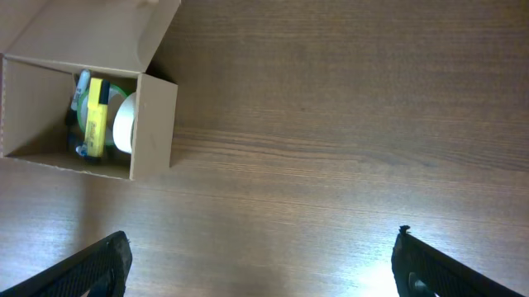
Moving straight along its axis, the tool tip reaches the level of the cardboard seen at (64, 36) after 314 mm.
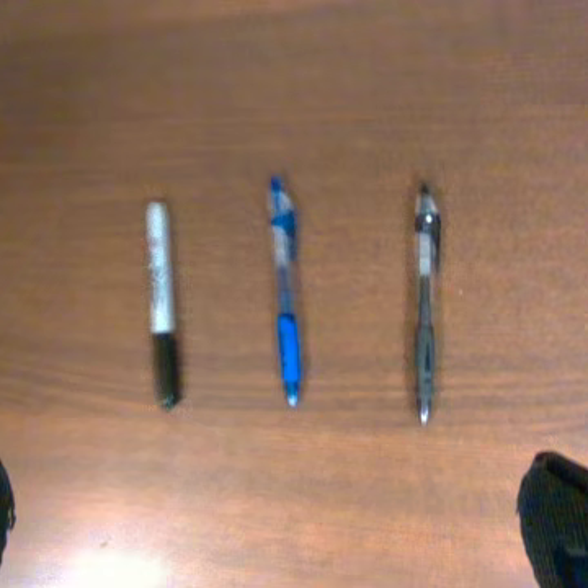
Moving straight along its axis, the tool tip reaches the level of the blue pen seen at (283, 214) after 254 mm.
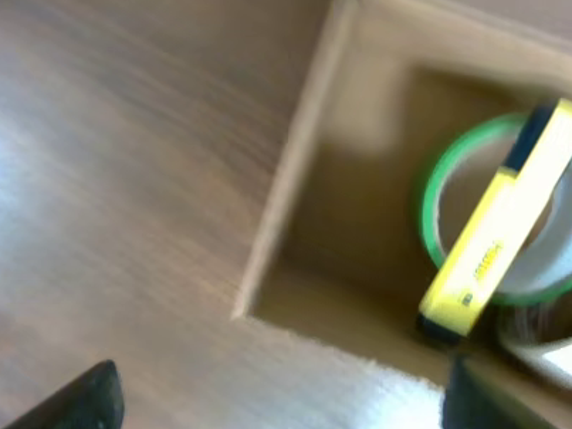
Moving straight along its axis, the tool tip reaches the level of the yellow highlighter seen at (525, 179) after 112 mm.
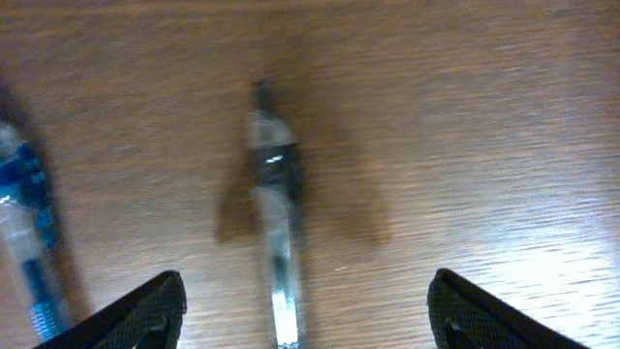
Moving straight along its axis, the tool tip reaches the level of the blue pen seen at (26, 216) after 19 mm.
